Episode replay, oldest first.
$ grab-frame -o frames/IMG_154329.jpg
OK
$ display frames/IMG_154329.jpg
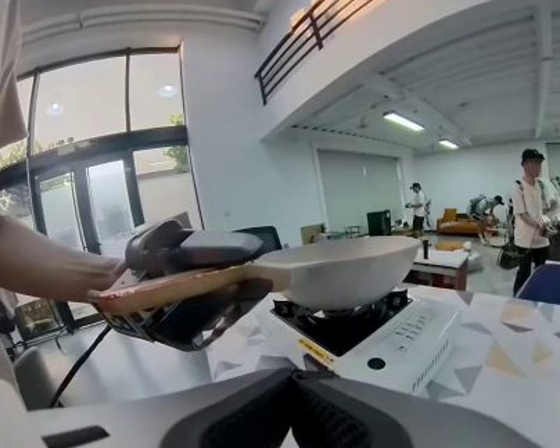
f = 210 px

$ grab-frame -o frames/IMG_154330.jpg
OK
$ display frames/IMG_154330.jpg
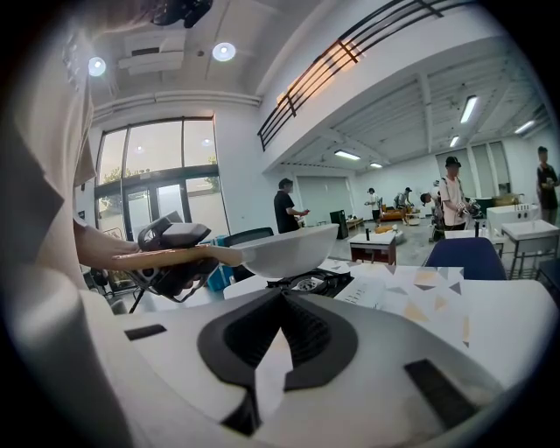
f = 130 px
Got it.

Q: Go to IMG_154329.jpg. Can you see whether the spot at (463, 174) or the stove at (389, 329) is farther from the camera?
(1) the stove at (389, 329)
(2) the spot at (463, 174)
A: 2
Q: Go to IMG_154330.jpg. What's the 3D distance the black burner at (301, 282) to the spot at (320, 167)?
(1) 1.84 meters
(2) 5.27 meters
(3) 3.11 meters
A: 2
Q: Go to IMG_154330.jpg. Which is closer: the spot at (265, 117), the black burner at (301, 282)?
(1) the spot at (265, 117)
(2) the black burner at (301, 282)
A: 2
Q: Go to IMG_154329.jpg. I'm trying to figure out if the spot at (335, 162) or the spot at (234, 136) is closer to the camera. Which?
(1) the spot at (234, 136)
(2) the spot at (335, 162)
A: 1
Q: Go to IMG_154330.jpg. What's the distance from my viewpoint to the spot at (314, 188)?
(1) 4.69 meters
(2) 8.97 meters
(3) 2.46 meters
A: 1
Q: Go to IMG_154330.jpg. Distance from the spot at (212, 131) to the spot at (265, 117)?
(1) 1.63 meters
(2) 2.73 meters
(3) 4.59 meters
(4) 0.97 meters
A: 1
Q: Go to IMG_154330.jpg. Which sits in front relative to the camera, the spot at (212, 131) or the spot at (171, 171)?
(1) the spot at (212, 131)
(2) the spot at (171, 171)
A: 2
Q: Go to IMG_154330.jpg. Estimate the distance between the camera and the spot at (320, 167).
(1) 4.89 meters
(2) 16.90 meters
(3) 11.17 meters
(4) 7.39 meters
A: 1
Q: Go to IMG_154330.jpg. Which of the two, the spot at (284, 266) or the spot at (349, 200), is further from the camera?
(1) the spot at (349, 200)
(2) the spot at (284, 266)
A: 1
